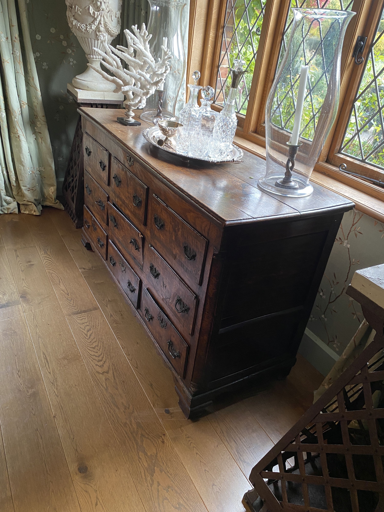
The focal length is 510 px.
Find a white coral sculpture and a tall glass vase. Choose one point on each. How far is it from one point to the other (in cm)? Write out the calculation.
White coral sculpture: at (137, 69), depth ≈ 227.3 cm
Tall glass vase: at (303, 99), depth ≈ 163.5 cm
Difference across the image ≈ 68.3 cm
Depth difference = 227.3 − 163.5 = 63.8 cm
Straight-line distance = √(difference across the image² + depth difference²) = √(68.3² + 63.8²) = 93.5 cm
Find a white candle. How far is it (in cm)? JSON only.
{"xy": [299, 104], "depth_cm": 164.3}
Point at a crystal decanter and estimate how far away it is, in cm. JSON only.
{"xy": [227, 116], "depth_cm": 189.2}
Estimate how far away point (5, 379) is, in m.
2.009
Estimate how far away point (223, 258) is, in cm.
162.0
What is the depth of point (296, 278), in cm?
186.7
